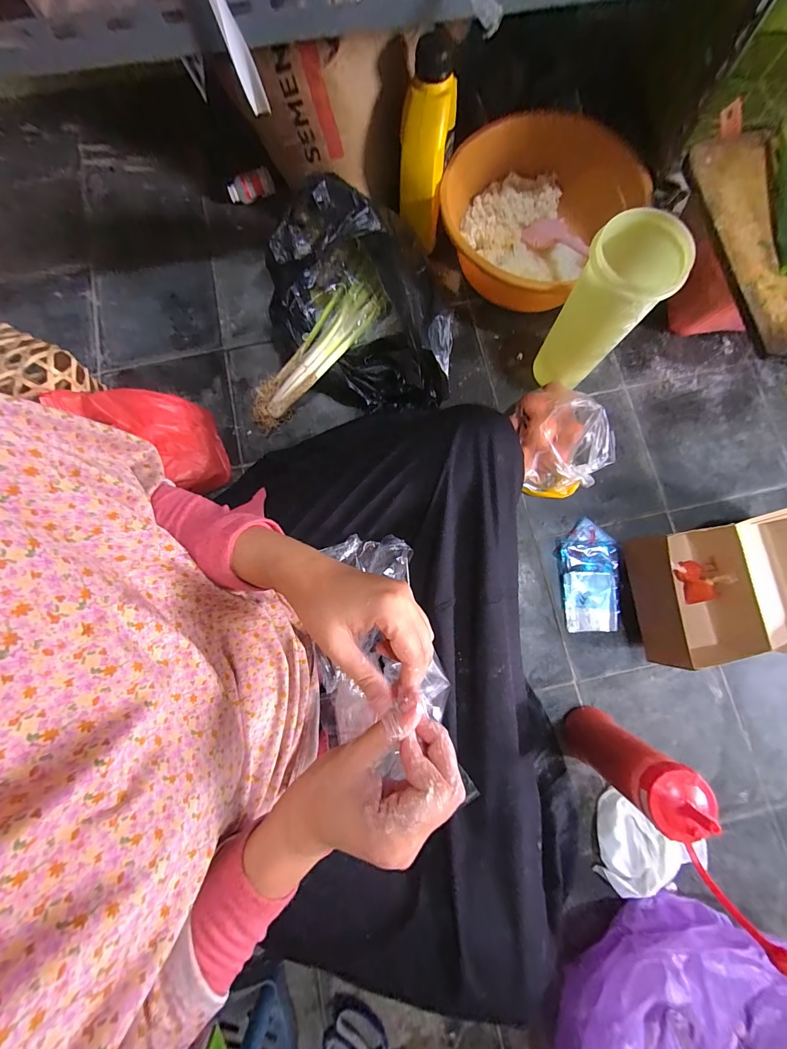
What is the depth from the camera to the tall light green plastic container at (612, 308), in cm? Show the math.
Opposite edges: (533, 376), (688, 228)
True span across the view ≈ 27.4 cm
Span in pixels = √((688 - 533)² + (376 - 228)²) = 214 px
Focal length ≈ 370 px
Depth = focal length · true span / span in pixels = 370 · 27.4 / 214 = 47.4 cm
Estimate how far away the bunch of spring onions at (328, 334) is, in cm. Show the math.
Opposite edges: (377, 274), (259, 426)
True span across the view ≈ 27.0 cm
Span in pixels = √((377 - 259)² + (426 - 274)²) = 192 px
Depth = focal length · true span / span in pixels = 370 · 27.0 / 192 = 52.0 cm
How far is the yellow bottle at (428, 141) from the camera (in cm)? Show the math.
Opposite edges: (443, 29), (409, 228)
True span across the view ≈ 27.0 cm
Span in pixels = √((443 - 409)² + (228 - 29)²) = 202 px
Depth = focal length · true span / span in pixels = 370 · 27.0 / 202 = 49.5 cm
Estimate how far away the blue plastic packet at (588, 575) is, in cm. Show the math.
Opposite edges: (585, 517), (584, 633)
True span across the view ≈ 16.2 cm
Span in pixels = √((585 - 584)² + (633 - 517)²) = 116 px
Depth = focal length · true span / span in pixels = 370 · 16.2 / 116 = 51.7 cm
